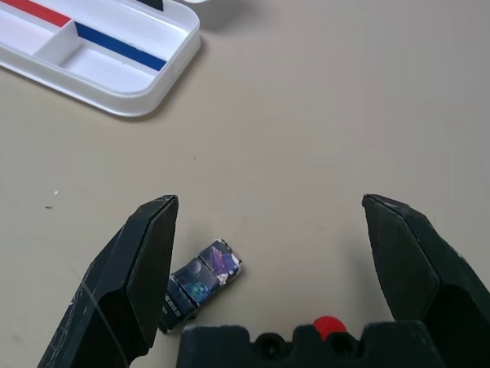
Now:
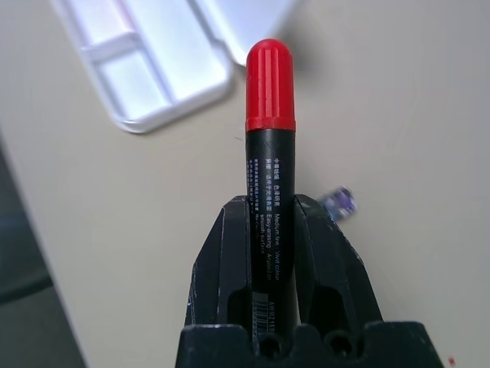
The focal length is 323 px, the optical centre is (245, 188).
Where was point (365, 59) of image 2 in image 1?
[210, 74]
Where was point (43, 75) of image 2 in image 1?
out of view
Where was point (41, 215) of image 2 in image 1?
out of view
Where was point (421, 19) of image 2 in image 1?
[264, 29]
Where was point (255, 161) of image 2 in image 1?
moved
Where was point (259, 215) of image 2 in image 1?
moved
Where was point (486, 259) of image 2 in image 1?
hidden
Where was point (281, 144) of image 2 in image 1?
moved
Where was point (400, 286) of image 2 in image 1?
hidden
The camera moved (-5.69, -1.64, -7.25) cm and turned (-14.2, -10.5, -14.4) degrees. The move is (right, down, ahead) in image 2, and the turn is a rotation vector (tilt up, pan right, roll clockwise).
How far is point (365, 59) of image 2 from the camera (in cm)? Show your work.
Match in image 1: (210, 74)
Lens distortion: small
With the camera's turn undone = (210, 74) rotated by (14.2, 10.5, 14.4) degrees = (313, -25)
Disparity in y = -25 - 59 = -84 px
Pixels from centre = -25 - 188 = -213 px
Depth = (focal length × move down - pixels from centre × move ahead) / disparity = (323 × (-1.64) - (-213) × (-7.25)) / (-84) = (-529.72 - 1544.25) / (-84) = -2073.97 / (-84) = 24.7 cm
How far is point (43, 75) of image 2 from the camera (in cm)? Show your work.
Match in image 1: out of view, so can't triangulate
Depth by eye ≈ 22.3 cm
